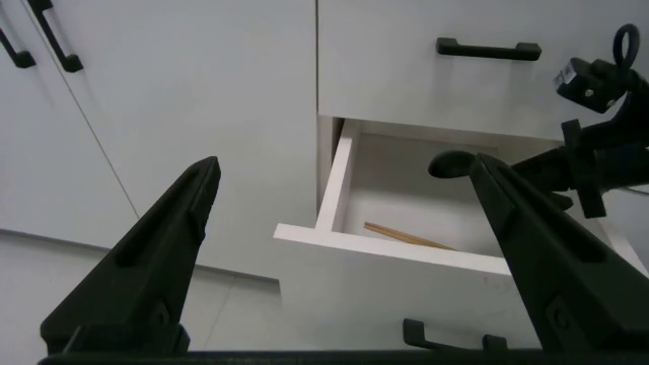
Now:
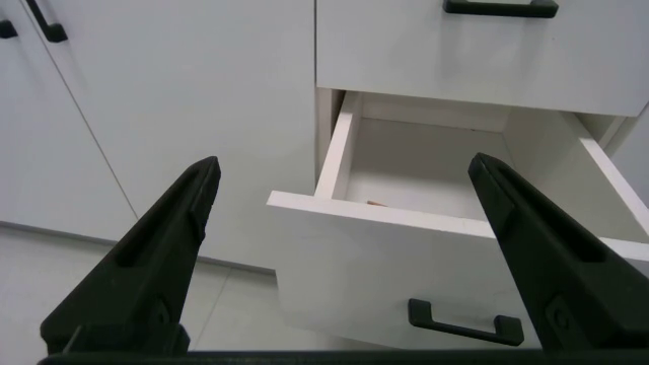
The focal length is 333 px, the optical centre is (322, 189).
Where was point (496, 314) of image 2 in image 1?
[484, 334]
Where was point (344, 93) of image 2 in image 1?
[344, 119]
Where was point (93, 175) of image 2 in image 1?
[104, 191]
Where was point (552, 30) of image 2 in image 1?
[536, 71]
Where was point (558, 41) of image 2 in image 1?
[542, 79]
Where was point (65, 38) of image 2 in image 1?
[81, 67]
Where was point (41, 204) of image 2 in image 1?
[51, 216]
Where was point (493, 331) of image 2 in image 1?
[480, 348]
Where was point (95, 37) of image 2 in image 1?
[110, 67]
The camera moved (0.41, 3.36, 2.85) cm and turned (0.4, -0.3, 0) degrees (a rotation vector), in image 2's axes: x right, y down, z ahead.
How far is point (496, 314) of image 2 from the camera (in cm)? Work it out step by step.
In image 1: (484, 334)
Lens distortion: small
Corrected for the turn = (484, 334) rotated by (-0.4, 0.3, 0) degrees = (487, 337)
Disparity in y = 337 − 314 = 23 px
Pixels from centre = 337 − 189 = 148 px
Depth = (focal length × move down − pixels from centre × move ahead) / disparity = (333 × 3.36 − 148 × 2.85) / 23 = (1118.88 − 421.8) / 23 = 697.08 / 23 = 30.3 cm
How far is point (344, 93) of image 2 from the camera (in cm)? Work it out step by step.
In image 1: (344, 119)
Lens distortion: small
Corrected for the turn = (344, 119) rotated by (-0.4, 0.3, 0) degrees = (346, 121)
Disparity in y = 121 − 93 = 28 px
Pixels from centre = 121 − 189 = -68 px
Depth = (focal length × move down − pixels from centre × move ahead) / disparity = (333 × 3.36 − (-68) × 2.85) / 28 = (1118.88 − (-193.8)) / 28 = 1312.68 / 28 = 46.9 cm
